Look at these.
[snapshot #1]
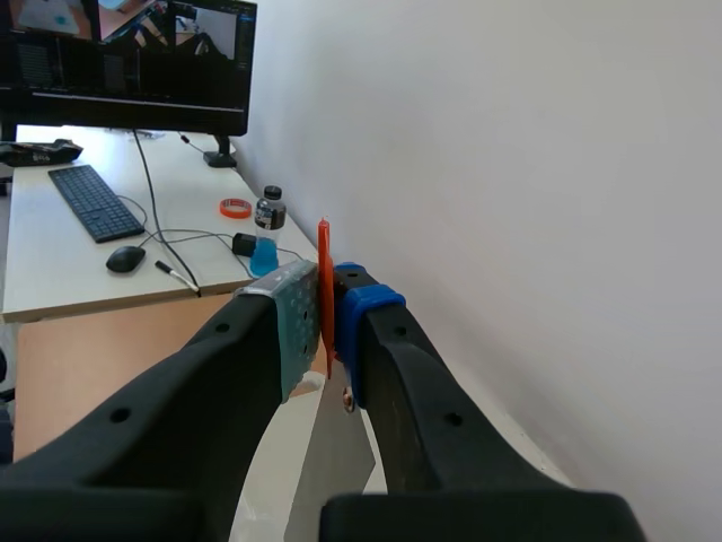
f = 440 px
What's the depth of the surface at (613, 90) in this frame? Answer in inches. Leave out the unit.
22.1
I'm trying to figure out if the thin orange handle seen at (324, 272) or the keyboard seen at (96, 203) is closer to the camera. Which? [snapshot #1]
thin orange handle
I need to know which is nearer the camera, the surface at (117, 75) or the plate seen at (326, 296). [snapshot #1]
plate seen at (326, 296)
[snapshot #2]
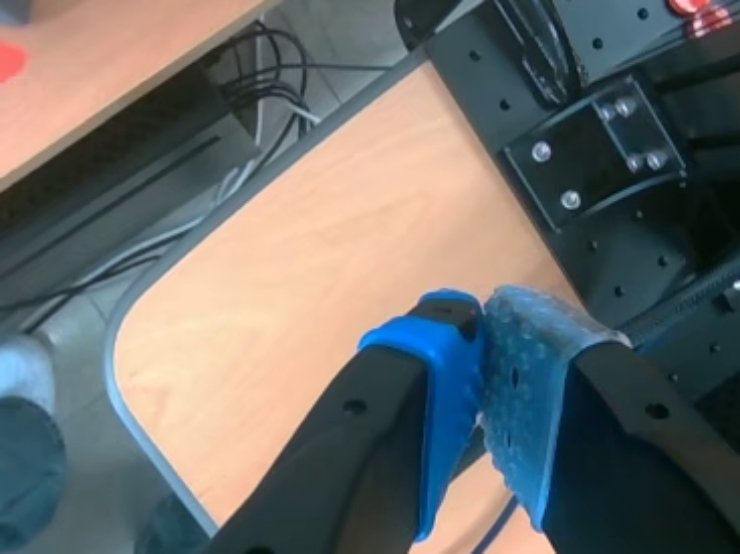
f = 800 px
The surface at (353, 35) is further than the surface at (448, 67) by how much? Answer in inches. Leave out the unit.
25.2
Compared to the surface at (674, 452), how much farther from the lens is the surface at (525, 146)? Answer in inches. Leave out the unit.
12.9
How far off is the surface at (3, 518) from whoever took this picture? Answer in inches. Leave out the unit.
37.7
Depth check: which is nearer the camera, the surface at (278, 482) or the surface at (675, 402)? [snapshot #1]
surface at (278, 482)
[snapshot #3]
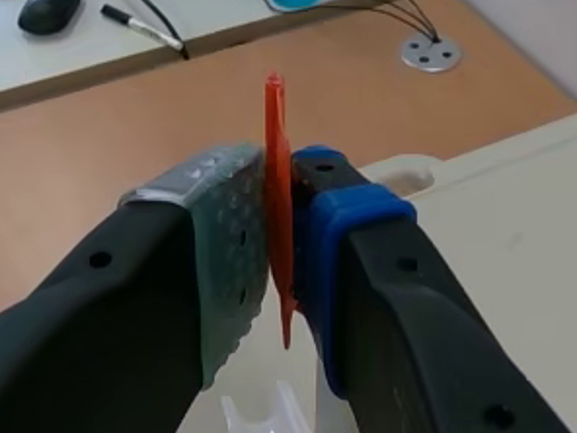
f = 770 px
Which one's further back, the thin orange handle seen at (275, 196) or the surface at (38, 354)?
thin orange handle seen at (275, 196)
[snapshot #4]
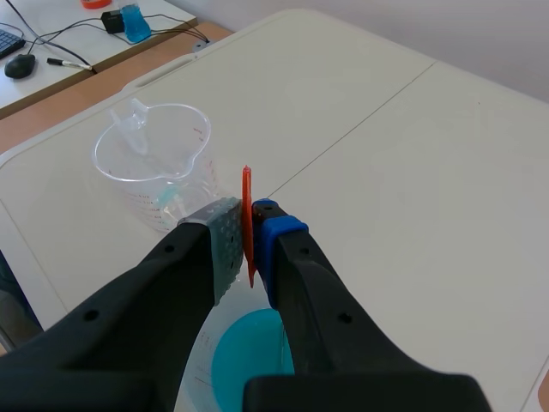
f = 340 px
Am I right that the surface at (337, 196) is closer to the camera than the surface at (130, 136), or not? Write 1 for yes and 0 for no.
0
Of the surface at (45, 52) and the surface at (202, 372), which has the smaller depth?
surface at (202, 372)
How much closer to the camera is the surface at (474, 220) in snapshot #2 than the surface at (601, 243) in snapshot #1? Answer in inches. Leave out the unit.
6.7
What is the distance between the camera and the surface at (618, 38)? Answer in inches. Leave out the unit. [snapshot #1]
21.5
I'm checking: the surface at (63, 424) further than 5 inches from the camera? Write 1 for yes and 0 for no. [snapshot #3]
0
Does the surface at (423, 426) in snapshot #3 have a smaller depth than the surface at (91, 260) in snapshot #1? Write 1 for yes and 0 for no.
1
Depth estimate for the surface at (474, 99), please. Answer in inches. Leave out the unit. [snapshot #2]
16.4
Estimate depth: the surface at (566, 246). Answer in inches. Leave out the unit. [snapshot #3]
17.1
